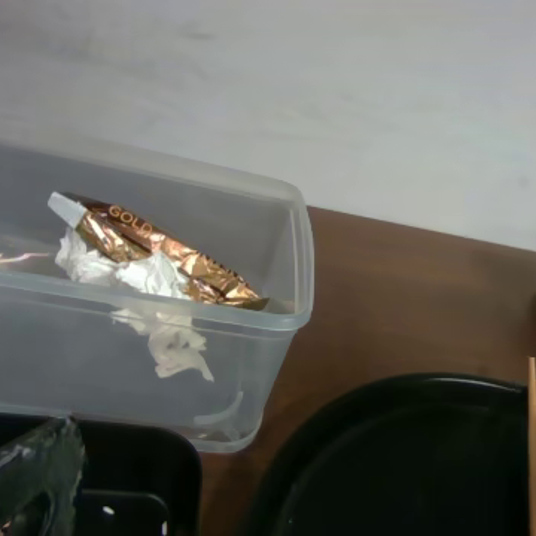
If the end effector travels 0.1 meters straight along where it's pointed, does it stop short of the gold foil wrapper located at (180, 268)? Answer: yep
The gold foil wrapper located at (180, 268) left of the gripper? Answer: yep
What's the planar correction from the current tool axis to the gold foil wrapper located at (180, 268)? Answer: left by 0.107 meters, then down by 0.087 meters
